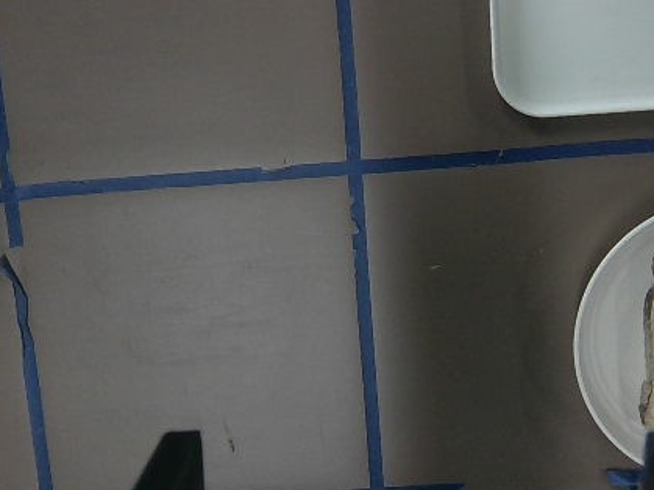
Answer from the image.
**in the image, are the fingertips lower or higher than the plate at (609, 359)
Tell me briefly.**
In the image, the fingertips appear lower than the plate at (609, 359).

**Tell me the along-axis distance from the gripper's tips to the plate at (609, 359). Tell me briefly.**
34 centimetres more.

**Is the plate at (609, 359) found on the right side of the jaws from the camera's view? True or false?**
True.

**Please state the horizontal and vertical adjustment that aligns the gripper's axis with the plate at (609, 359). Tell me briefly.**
You'd move 16 centimetres right and 10 centimetres down.

